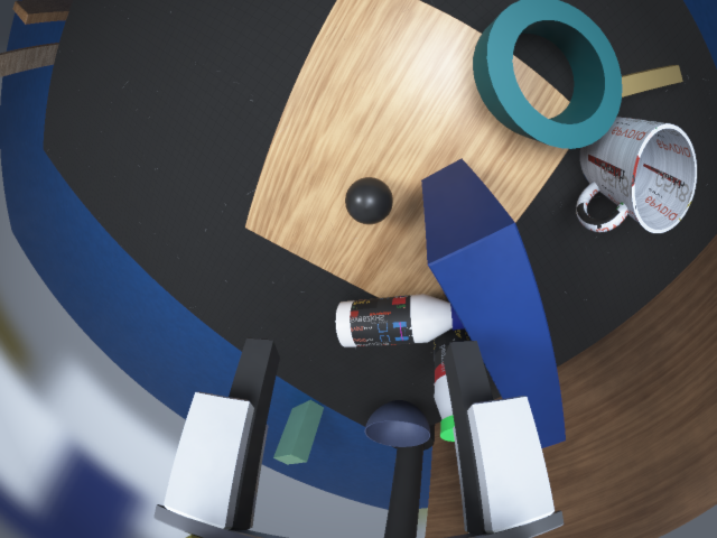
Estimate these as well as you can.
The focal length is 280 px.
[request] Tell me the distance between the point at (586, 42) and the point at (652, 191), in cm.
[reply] 13.9 cm
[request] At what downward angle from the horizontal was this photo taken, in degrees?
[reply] 56 deg
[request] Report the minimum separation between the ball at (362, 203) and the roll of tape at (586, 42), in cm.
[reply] 10.6 cm
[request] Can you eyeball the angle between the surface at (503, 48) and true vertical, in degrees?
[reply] 90 deg
